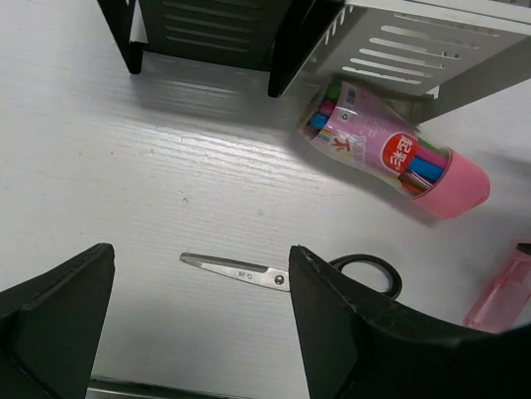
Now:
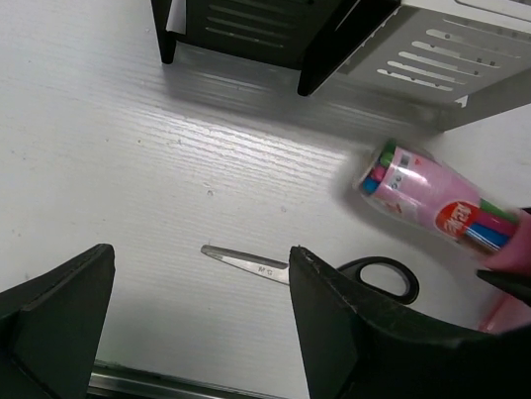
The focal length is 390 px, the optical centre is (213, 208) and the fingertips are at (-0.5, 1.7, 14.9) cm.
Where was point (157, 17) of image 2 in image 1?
[115, 30]
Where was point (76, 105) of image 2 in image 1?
[47, 121]
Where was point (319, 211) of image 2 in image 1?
[297, 212]
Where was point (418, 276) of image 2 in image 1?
[400, 272]
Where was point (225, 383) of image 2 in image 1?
[214, 389]
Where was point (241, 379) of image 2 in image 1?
[230, 385]
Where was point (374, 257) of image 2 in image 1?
[354, 255]
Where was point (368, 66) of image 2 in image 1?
[333, 64]
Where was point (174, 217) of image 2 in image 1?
[151, 226]
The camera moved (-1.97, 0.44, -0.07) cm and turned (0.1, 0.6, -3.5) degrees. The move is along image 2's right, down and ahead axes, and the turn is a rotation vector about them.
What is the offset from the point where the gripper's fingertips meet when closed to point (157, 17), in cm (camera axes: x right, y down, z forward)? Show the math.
Match in image 1: (115, 30)
Lens distortion: small
With the camera's turn undone = (115, 30) rotated by (-0.1, -0.6, 3.5) degrees = (122, 25)
Shift in x = 122 - 157 = -35 px
Pixels from centre = 122 - 213 = -91 px
Depth = (focal length × move right - pixels from centre × move ahead) / shift = (390 × (-1.97) - (-91) × (-0.07)) / (-35) = (-768.3 - 6.37) / (-35) = -774.67 / (-35) = 22.1 cm
Right of the camera = (x - centre x) × depth / focal length = (157 - 213) × 22.1 / 390 = -3.2 cm
Down from the camera = (y - centre y) × depth / focal length = (17 - 208) × 22.1 / 390 = -10.8 cm
From the fingertips = (right, down, depth) - fingertips = (-3.2, -10.8, 22.1) - (-0.5, 1.7, 14.9) = (-2.7, -12.5, 7.2) cm
Would the fingertips close on that exact spot? no
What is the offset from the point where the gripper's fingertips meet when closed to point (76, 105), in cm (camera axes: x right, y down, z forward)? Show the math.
Match in image 1: (47, 121)
Lens distortion: small
With the camera's turn undone = (47, 121) rotated by (-0.1, -0.6, 3.5) degrees = (48, 111)
Shift in x = 48 - 76 = -28 px
Pixels from centre = 48 - 213 = -165 px
Depth = (focal length × move right - pixels from centre × move ahead) / shift = (390 × (-1.97) - (-165) × (-0.07)) / (-28) = (-768.3 - 11.55) / (-28) = -779.85 / (-28) = 27.9 cm
Right of the camera = (x - centre x) × depth / focal length = (76 - 213) × 27.9 / 390 = -9.8 cm
Down from the camera = (y - centre y) × depth / focal length = (105 - 208) × 27.9 / 390 = -7.4 cm
From the fingertips = (right, down, depth) - fingertips = (-9.8, -7.4, 27.9) - (-0.5, 1.7, 14.9) = (-9.3, -9.1, 13.0) cm
Would the fingertips close on that exact spot? no
